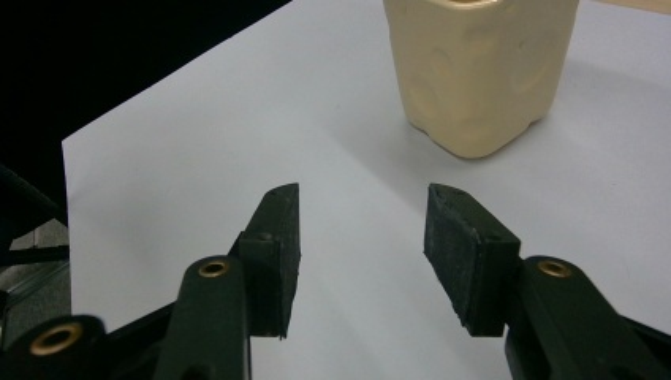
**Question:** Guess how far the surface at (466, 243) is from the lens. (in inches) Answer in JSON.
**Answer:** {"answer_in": 3.1}

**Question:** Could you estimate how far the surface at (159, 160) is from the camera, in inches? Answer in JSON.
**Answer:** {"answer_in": 13.5}

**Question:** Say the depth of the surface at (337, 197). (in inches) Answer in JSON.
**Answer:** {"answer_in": 9.7}

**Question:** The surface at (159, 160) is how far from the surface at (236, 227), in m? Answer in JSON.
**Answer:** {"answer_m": 0.145}

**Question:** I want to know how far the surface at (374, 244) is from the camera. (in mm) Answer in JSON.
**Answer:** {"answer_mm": 216}

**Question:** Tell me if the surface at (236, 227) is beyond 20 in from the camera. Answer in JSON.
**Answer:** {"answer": false}

